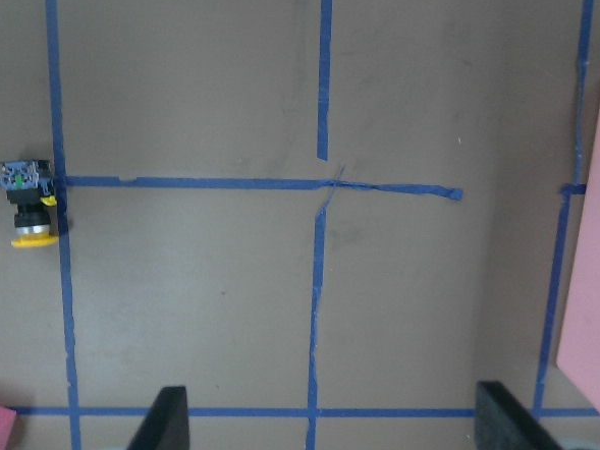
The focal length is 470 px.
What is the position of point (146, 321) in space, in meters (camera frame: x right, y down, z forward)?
(-0.151, 0.095, 0.463)

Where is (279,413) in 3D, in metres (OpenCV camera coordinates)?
(-0.021, 0.194, 0.485)

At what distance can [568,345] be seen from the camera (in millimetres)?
462

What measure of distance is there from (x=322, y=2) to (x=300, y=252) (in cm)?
22.7

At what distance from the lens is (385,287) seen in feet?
1.527

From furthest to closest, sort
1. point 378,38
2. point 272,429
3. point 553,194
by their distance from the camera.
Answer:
point 272,429
point 553,194
point 378,38

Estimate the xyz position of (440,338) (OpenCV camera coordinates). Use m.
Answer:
(0.141, 0.114, 0.477)

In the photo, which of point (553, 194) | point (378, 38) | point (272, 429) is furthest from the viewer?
point (272, 429)

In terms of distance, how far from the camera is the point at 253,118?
1.417 feet

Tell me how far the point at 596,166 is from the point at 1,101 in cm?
54.7

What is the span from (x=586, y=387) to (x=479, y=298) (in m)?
0.117

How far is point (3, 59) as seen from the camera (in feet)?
1.362

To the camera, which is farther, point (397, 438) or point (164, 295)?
point (397, 438)

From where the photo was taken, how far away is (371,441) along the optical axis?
1.624 feet

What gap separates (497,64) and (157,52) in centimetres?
30.6

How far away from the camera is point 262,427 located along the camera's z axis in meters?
0.488

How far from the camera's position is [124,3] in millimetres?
410

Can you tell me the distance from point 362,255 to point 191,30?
0.259 m

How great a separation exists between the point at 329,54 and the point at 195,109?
0.131 meters

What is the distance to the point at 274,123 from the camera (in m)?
0.433

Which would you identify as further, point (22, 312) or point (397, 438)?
point (397, 438)

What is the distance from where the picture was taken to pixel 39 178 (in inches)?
16.12

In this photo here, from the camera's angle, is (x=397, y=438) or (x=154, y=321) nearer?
(x=154, y=321)
